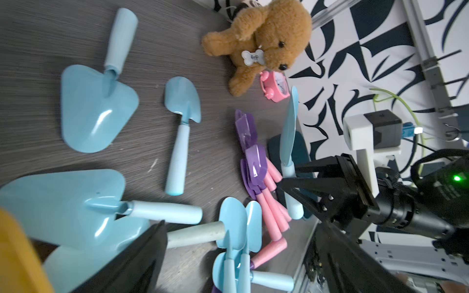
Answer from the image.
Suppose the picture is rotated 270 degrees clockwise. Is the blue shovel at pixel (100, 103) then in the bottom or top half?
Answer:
bottom
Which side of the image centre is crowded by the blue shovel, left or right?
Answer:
left
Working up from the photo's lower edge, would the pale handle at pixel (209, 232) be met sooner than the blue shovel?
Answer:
yes
